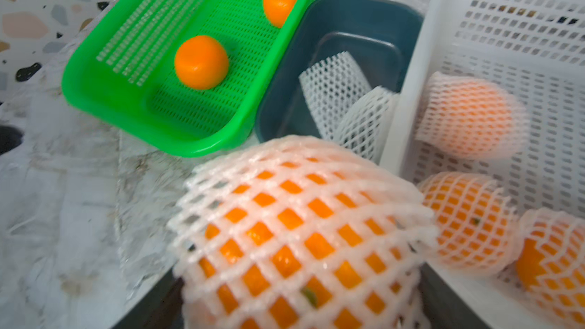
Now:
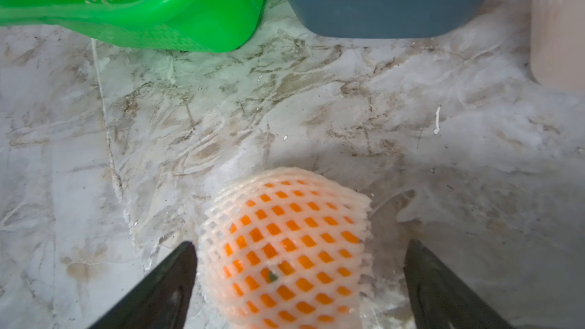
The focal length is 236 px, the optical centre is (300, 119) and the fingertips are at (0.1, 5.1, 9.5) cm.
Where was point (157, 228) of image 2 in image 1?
[142, 267]
